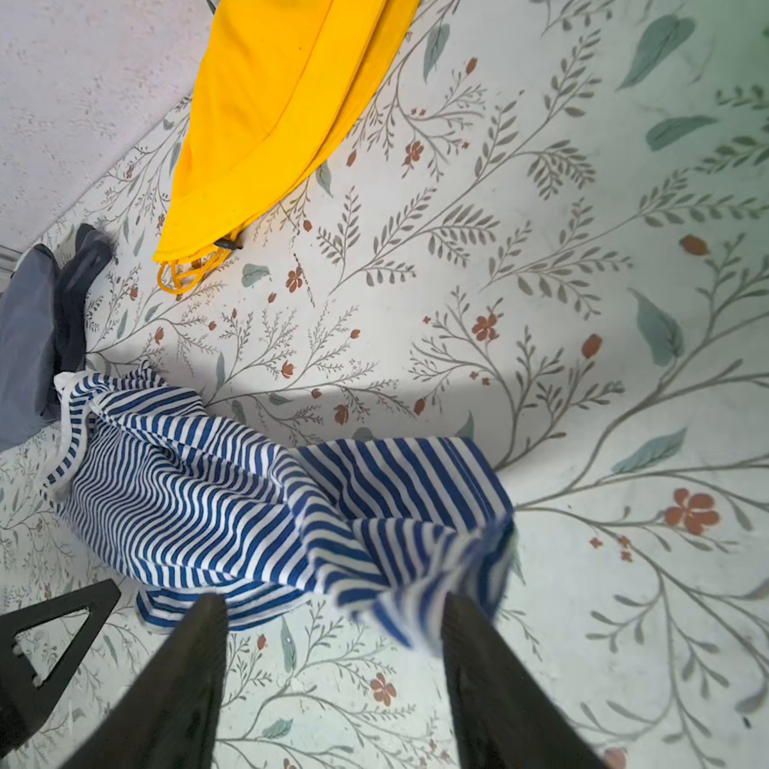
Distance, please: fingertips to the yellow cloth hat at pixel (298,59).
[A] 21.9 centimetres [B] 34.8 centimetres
[B]
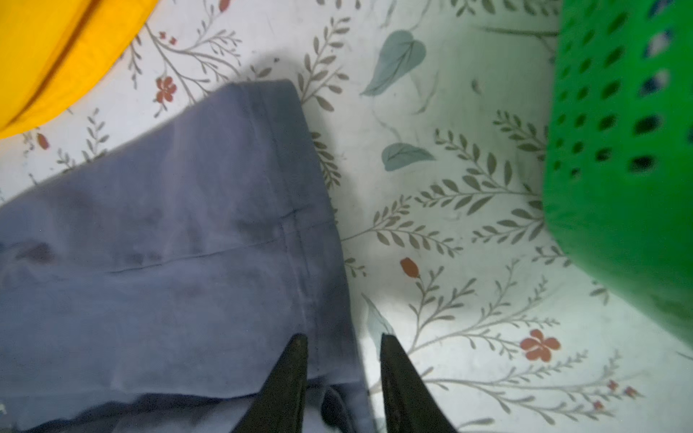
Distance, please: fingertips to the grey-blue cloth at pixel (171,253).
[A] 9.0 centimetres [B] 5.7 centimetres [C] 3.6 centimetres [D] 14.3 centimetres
[A]
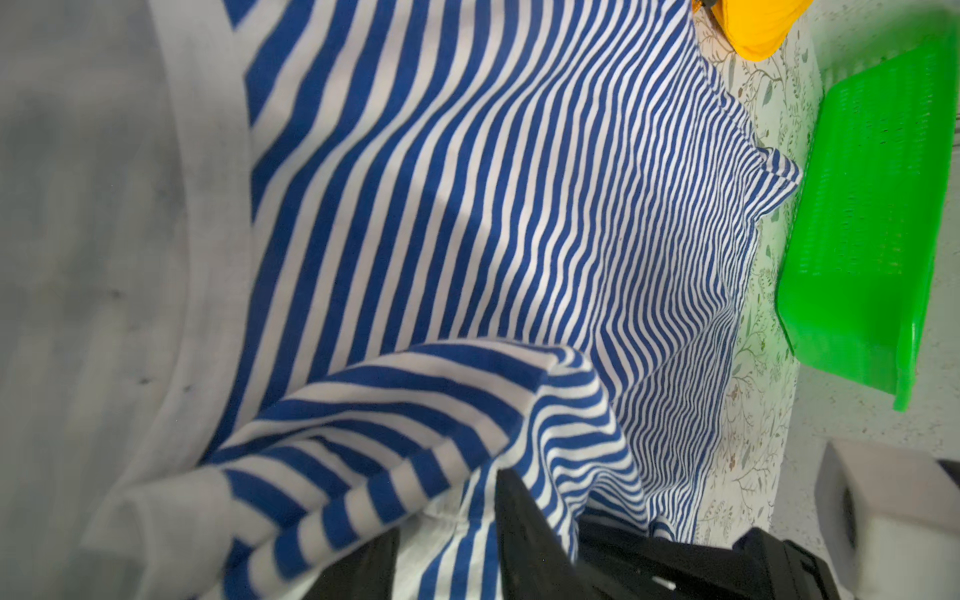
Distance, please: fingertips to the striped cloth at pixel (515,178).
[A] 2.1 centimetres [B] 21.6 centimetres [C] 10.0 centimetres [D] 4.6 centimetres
[C]
